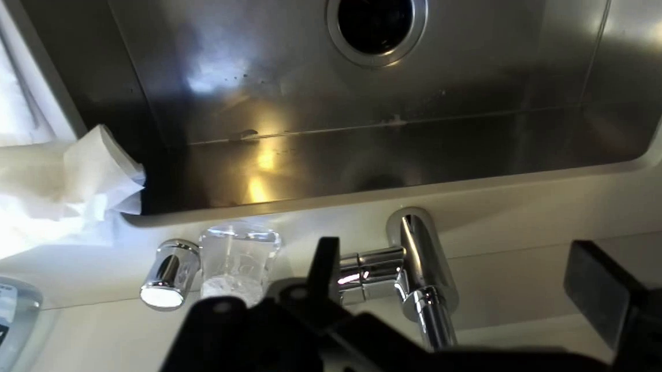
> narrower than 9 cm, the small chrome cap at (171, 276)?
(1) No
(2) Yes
(2)
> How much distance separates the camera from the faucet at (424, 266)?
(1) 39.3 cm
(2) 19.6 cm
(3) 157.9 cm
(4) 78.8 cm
(1)
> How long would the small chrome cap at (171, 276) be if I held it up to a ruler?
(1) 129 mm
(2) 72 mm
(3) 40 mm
(2)
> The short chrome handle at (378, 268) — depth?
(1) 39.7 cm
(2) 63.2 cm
(1)
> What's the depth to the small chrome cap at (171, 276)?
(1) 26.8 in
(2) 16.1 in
(2)
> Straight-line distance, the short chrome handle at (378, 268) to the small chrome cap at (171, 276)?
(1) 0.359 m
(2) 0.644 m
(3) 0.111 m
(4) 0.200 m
(4)
